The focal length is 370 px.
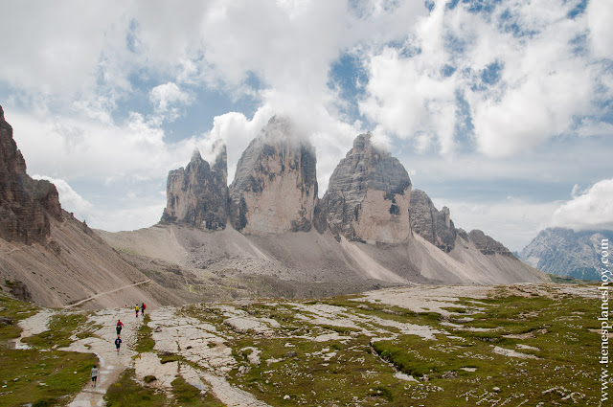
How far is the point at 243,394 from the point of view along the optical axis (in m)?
26.5

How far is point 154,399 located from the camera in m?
25.2

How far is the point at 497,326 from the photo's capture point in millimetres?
47375

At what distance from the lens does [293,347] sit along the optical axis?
38781 mm

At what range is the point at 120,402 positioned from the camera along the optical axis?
24359mm

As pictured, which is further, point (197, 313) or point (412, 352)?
point (197, 313)

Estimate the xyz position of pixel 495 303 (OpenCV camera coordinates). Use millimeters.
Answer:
(34565, 18201, 68312)

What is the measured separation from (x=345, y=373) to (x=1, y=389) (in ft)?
81.1

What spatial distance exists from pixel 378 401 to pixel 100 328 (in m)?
43.3

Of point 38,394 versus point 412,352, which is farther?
point 412,352

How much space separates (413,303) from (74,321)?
5850 centimetres

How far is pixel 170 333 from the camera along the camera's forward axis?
47.7 m

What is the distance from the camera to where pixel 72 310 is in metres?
68.6

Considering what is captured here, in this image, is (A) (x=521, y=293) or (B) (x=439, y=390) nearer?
(B) (x=439, y=390)

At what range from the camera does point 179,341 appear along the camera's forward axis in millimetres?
43188

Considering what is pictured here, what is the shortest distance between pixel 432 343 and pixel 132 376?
2776cm

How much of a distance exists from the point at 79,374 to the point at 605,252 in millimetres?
45894

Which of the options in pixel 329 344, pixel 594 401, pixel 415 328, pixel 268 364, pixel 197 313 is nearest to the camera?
pixel 594 401

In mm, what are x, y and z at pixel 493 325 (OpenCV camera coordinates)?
(24025, 15607, 47969)

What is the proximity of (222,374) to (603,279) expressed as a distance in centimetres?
3697

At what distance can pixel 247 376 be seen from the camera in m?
30.4

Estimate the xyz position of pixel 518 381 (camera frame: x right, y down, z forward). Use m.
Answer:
(14.12, 11.86, 24.89)

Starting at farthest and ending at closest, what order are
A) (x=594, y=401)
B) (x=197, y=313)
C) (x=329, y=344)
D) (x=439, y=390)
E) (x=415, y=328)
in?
(x=197, y=313)
(x=415, y=328)
(x=329, y=344)
(x=439, y=390)
(x=594, y=401)
